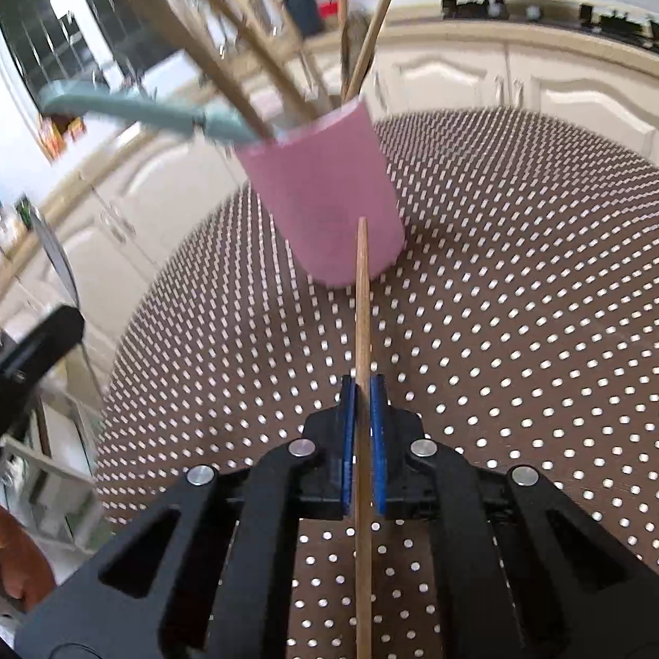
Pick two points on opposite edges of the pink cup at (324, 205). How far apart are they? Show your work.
Physical span ≈ 7.2 cm
Edge pixels: (276, 225), (389, 179)
Apparent span = √((389 - 276)² + (225 - 179)²) = 122 px
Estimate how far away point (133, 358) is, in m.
0.236
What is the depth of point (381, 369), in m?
0.173
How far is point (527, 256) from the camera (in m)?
0.190
